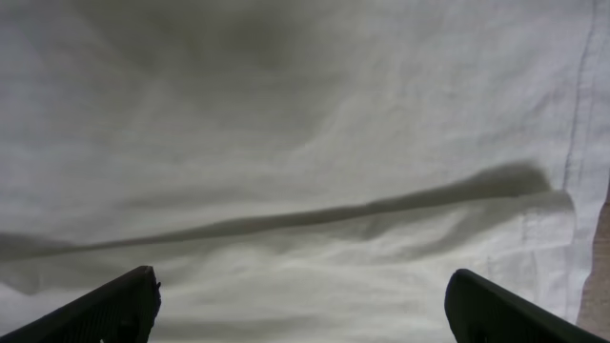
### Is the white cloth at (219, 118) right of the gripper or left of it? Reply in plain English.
Horizontally, the white cloth at (219, 118) is offset from the gripper to the left.

